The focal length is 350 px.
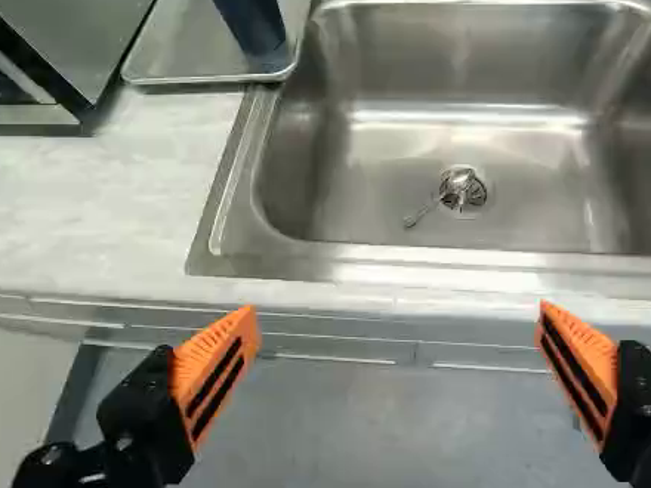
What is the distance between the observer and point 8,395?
105.2cm

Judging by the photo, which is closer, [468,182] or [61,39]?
[61,39]

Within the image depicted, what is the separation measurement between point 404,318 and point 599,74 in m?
0.545

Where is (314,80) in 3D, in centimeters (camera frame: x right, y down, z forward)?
(-1.6, -25.7, 56.0)

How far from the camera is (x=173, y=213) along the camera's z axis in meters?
0.436

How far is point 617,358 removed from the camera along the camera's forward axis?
110mm

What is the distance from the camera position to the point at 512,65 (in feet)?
1.799

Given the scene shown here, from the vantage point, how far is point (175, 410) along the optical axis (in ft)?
0.426

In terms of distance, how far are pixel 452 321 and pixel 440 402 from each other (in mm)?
847

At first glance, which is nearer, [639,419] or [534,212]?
[639,419]

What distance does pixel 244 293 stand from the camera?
0.380 m

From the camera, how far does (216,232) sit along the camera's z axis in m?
0.413

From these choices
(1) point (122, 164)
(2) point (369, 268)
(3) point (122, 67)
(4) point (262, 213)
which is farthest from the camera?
(3) point (122, 67)

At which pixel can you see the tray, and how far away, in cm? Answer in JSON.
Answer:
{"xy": [175, 39], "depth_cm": 54.8}

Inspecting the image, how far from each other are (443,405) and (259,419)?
549 mm

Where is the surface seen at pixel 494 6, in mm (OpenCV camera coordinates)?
(252, -360, 481)

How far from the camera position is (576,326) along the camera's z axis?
13.4 cm

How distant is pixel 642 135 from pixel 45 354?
149.2 cm

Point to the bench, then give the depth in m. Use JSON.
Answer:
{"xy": [70, 216], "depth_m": 0.464}
